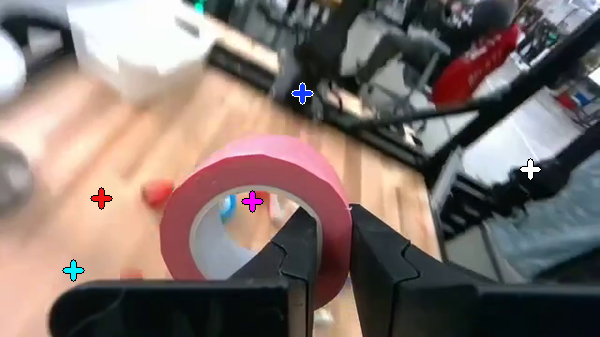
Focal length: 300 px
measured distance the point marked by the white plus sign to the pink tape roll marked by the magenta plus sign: 0.69 m.
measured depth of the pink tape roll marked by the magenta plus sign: 0.48 m.
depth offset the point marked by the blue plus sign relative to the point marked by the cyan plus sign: 0.34 m.
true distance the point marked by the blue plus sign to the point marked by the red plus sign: 0.43 m.
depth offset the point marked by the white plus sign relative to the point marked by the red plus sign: 0.37 m.
